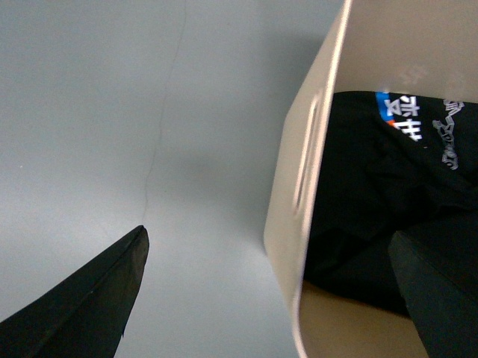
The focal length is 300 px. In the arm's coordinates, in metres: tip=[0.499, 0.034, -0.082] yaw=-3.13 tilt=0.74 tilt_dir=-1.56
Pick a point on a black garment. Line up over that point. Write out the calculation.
Black garment: pixel (390, 178)
Going straight down, the gripper lands at: (242, 247)
Offset right in the picture ≈ 0.165 m
Offset up in the picture ≈ 0.077 m
Picture right, in the arm's axes = (cos(yaw), sin(yaw)) = (cos(-3.13), sin(-3.13)) = (-1.000, -0.012)
Picture up, in the arm's axes = (-sin(yaw), cos(yaw)) = (0.012, -1.000)
Move = offset right * picture right + offset up * picture up = 0.165 * (-1.000, -0.012) + 0.077 * (0.012, -1.000) = (-0.164, -0.079) m
Target = tip + move = (0.499, 0.034) + (-0.164, -0.079) = (0.335, -0.045) m
Length of the move = sqrt((-0.164)^2 + (-0.079)^2) = 0.182 m
Lined up before the move (within 0.02 m)? 0.182 >= 0.02, so no
